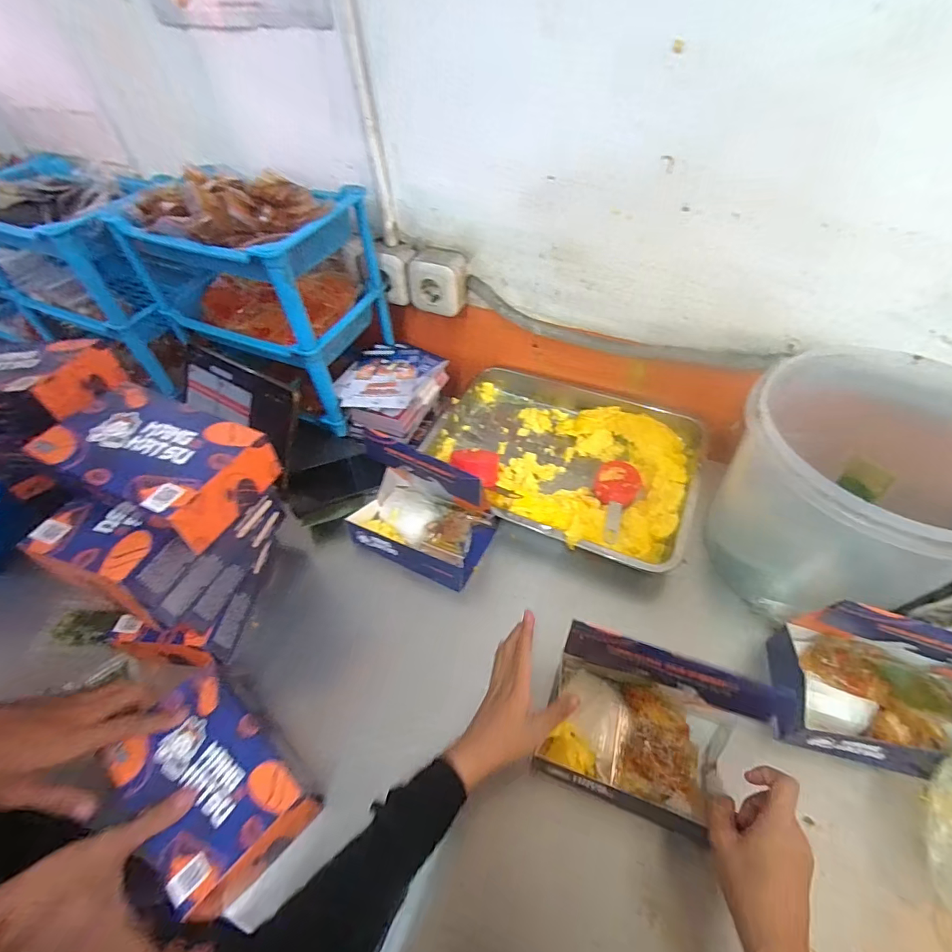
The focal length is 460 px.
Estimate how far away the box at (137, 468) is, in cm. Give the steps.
Opposite edges: (24, 448), (281, 471)
Actual span ≈ 24.3 cm
Span in pixels = sqrt((281 - 24)^2 + (471 - 448)^2) = 258 px
Depth = focal length * actual span / span in pixels = 460 * 24.3 / 258 = 43.3 cm
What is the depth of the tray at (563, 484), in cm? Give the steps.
Opposite edges: (435, 420), (695, 504)
Actual span ≈ 42.3 cm
Span in pixels = sqrt((695 - 435)^2 + (504 - 420)^2) = 273 px
Depth = focal length * actual span / span in pixels = 460 * 42.3 / 273 = 71.3 cm
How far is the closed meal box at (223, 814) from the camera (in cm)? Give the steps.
Opposite edges: (162, 698), (285, 848)
Actual span ≈ 18.4 cm
Span in pixels = sqrt((285 - 162)^2 + (848 - 698)^2) = 194 px
Depth = focal length * actual span / span in pixels = 460 * 18.4 / 194 = 43.6 cm
